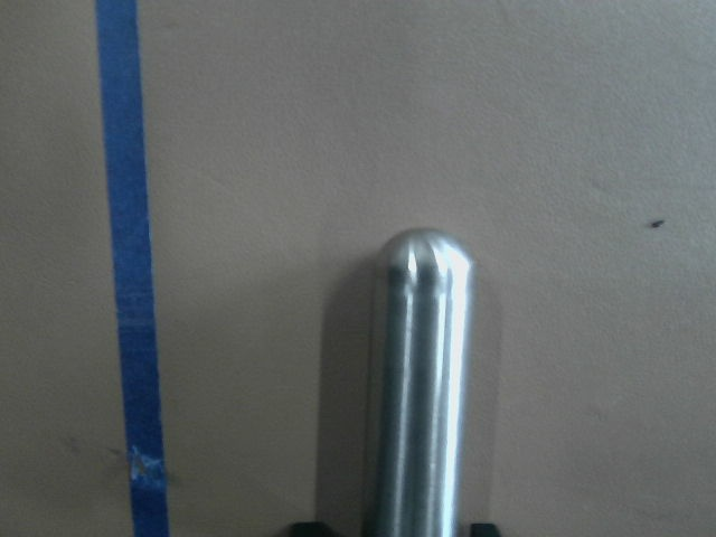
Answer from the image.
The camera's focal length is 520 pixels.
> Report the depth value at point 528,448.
Along the camera's viewing axis, point 528,448 is 14.6 cm out.
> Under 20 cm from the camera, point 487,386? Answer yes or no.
yes
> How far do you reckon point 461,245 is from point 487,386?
A string stretched from point 461,245 to point 487,386 would measure 4.1 cm.
